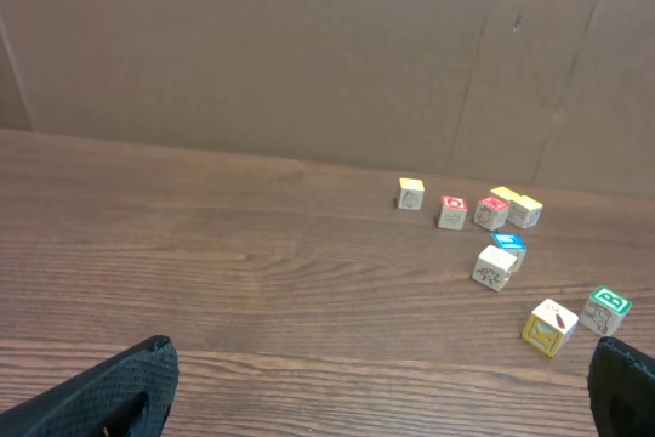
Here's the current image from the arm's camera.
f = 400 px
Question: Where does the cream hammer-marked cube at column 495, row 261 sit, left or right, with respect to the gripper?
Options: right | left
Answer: right

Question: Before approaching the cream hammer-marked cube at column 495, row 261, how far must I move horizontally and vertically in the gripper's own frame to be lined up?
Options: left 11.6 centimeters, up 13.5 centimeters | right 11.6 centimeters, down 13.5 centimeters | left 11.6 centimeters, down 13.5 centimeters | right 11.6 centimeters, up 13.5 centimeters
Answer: right 11.6 centimeters, down 13.5 centimeters

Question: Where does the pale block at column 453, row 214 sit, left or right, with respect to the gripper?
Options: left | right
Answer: right

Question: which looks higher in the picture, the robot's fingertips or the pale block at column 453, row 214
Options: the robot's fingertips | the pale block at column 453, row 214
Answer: the pale block at column 453, row 214

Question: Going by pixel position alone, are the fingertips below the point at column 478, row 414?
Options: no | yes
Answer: no

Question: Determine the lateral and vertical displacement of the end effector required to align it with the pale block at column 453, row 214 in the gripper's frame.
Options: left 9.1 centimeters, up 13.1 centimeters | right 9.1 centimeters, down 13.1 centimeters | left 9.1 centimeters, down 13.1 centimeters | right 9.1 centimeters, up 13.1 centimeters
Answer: right 9.1 centimeters, down 13.1 centimeters

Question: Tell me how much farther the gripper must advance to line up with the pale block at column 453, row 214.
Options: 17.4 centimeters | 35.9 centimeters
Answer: 35.9 centimeters

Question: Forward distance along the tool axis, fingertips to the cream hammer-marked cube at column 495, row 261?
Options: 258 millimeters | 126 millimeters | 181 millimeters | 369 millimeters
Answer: 258 millimeters

